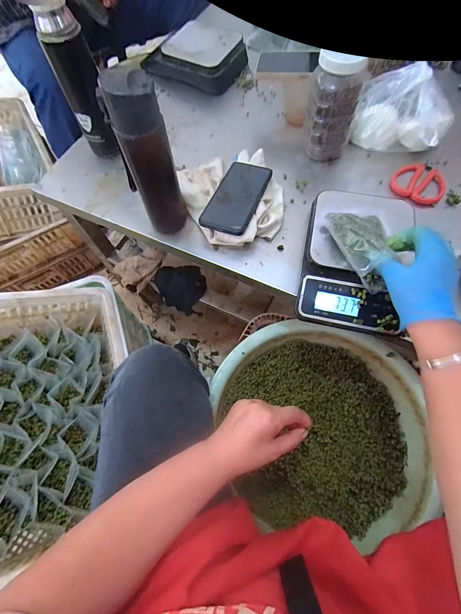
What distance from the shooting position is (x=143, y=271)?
74.1 cm

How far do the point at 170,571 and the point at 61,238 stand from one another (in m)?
0.841

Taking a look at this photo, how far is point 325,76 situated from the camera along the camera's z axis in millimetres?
473

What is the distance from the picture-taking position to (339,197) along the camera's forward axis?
46.9 centimetres

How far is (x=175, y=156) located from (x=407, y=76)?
0.422 meters

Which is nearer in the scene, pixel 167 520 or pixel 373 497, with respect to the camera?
pixel 167 520

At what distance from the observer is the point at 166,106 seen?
2.230 ft

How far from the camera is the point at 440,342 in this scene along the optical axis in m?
0.311

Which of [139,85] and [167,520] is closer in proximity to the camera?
[167,520]

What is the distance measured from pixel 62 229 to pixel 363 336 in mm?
819

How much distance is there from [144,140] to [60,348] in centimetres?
42.5

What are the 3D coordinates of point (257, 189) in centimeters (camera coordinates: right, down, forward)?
(4.5, -20.0, 51.1)

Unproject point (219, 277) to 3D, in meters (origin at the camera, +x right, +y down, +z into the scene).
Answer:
(-0.034, -0.096, 0.965)

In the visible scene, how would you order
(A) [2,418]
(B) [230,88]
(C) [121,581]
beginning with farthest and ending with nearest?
1. (B) [230,88]
2. (A) [2,418]
3. (C) [121,581]

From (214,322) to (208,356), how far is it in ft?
0.356

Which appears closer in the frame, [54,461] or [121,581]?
[121,581]

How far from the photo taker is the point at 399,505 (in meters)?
0.489

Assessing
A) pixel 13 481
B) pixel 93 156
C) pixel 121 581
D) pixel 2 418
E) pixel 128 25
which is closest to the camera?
pixel 121 581

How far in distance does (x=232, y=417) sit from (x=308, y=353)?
257 mm

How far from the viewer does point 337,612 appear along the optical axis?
1.131 ft

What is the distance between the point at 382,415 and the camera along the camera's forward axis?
1.828 ft

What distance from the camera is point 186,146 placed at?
61.3cm

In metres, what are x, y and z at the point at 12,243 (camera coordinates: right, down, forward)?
(-0.579, -0.168, 0.800)
